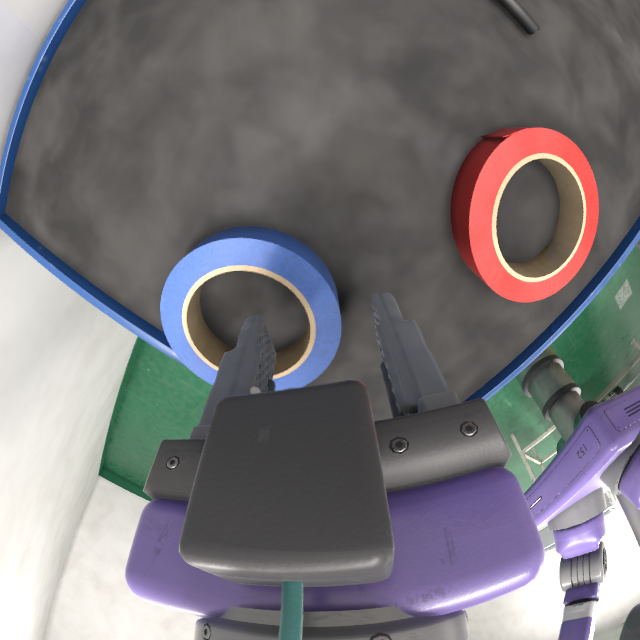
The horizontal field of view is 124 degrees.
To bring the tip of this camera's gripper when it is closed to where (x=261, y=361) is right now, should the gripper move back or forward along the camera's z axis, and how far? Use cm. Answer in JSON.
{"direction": "back", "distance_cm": 2.1}

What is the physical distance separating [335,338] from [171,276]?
4.03 inches

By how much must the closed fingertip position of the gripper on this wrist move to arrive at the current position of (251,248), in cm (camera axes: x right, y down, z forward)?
(-3.6, -4.0, -1.4)

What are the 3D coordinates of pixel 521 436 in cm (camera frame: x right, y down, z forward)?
(171.9, 99.4, 197.5)

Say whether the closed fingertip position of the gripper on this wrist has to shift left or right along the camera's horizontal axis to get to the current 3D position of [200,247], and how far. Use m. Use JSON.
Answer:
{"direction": "left", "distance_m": 0.063}

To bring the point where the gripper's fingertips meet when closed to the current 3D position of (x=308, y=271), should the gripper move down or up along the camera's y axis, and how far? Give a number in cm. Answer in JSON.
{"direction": "up", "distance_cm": 2.9}

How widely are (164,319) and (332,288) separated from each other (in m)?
0.10

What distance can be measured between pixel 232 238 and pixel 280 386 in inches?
4.06

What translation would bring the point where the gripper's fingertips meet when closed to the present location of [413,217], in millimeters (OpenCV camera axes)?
(54, -64, 3)

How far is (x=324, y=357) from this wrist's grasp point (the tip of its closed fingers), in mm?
31

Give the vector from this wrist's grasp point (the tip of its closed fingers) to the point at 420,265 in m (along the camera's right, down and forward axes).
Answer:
(0.063, -0.038, 0.019)

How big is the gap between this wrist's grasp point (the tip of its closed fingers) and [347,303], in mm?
40

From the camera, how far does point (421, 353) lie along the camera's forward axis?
0.337 feet

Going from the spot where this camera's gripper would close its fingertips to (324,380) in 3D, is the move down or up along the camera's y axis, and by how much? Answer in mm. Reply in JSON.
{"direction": "down", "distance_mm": 44}

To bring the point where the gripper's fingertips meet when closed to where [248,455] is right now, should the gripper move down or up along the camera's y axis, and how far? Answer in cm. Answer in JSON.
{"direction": "down", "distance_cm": 1.9}

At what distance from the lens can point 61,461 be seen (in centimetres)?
67.0

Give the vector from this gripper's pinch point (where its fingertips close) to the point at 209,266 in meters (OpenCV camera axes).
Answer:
(-0.060, -0.032, -0.009)

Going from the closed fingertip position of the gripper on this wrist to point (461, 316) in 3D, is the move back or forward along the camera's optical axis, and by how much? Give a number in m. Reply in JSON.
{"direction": "forward", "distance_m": 0.039}

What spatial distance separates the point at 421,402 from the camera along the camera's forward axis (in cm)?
8.3

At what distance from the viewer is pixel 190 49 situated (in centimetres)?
10.3
